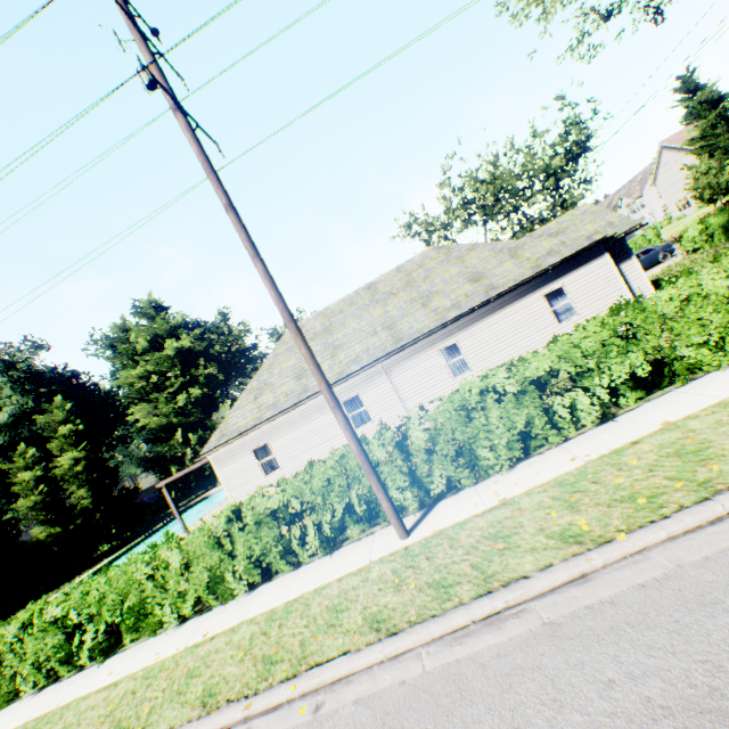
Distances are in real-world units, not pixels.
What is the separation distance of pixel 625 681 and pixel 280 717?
368 cm

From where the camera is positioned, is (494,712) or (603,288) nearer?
(494,712)

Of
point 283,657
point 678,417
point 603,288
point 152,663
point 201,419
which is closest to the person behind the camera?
point 283,657

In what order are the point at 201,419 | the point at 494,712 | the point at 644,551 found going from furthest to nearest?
the point at 201,419 → the point at 644,551 → the point at 494,712

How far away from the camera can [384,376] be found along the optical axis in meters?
16.7

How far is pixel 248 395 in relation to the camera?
19297 millimetres

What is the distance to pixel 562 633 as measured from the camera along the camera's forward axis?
3422 millimetres

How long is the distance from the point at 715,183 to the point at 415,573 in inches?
1895

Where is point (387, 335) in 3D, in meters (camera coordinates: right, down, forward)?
(1.11, -1.38, 17.27)

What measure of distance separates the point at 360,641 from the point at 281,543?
3960 millimetres

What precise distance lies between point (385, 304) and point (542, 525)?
15336 mm

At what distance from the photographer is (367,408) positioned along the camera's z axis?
16812 mm

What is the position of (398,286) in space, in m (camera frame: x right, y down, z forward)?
(1.83, -4.26, 19.89)

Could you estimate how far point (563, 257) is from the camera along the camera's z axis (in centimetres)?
1531

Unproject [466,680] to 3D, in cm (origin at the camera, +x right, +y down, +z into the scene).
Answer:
(97, 300, 346)

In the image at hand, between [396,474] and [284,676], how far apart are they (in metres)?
3.62

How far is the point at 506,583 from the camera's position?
4.22m

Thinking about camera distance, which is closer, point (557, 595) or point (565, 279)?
point (557, 595)

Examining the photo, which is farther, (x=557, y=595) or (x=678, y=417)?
(x=678, y=417)

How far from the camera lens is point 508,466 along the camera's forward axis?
23.6 ft

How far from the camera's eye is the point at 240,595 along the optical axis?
301 inches

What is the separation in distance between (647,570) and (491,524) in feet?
7.10

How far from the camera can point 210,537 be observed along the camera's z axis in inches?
326
